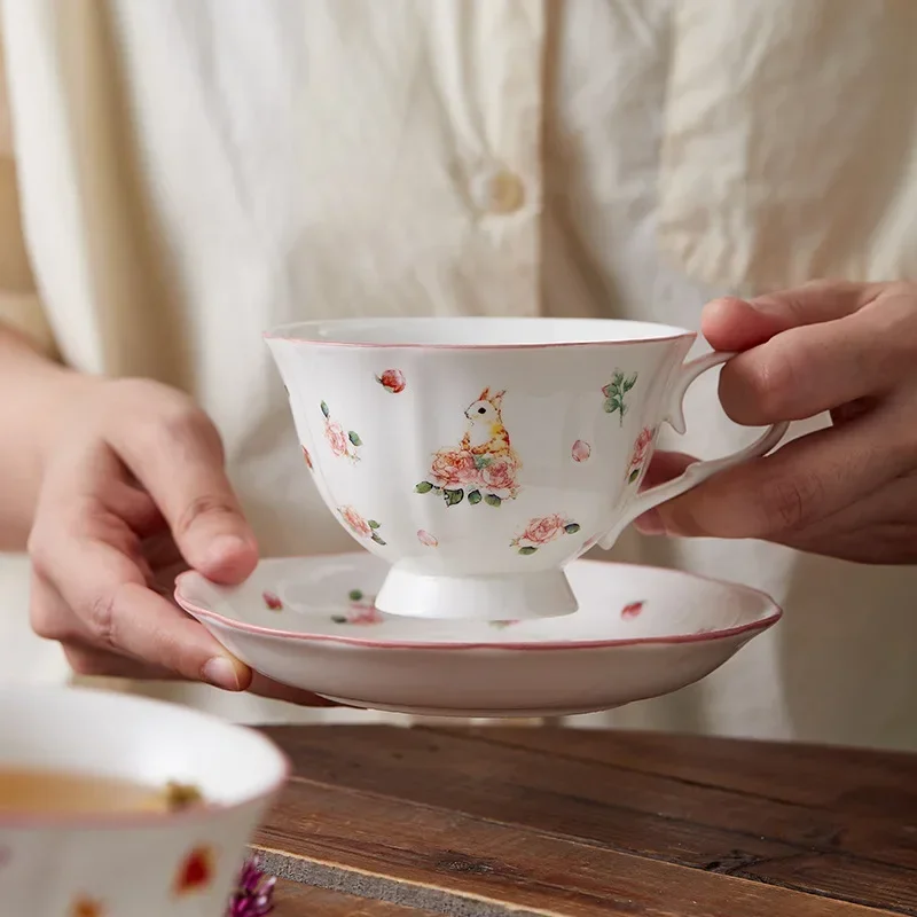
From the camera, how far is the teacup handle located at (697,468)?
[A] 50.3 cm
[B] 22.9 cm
[A]
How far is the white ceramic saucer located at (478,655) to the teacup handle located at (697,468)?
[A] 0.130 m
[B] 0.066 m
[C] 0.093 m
[C]
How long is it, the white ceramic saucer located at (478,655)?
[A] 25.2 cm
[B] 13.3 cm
[B]
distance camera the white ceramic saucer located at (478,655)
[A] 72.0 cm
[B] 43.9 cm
[B]
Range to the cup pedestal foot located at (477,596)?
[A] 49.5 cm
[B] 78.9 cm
[A]
